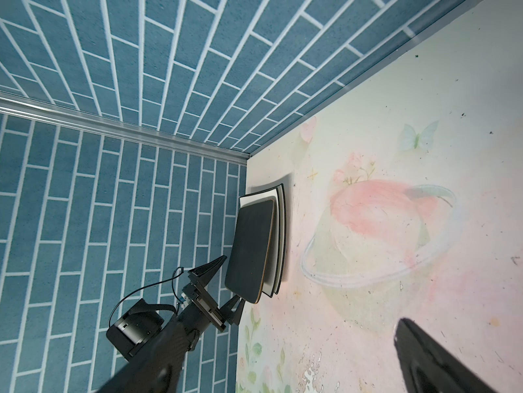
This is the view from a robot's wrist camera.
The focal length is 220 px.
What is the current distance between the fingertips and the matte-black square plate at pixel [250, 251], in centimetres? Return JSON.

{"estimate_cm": 43}

